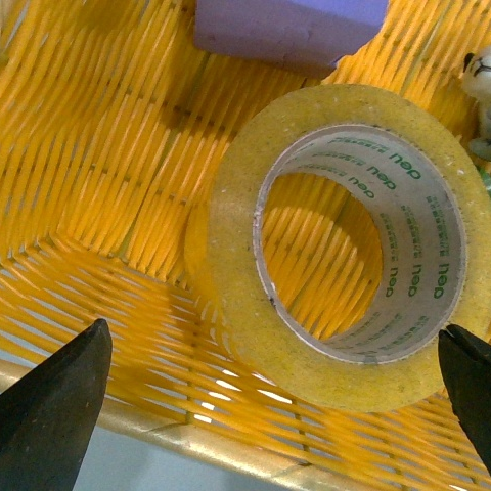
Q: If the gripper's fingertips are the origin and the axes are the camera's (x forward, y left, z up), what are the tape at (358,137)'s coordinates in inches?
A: (1.8, -1.4, 2.4)
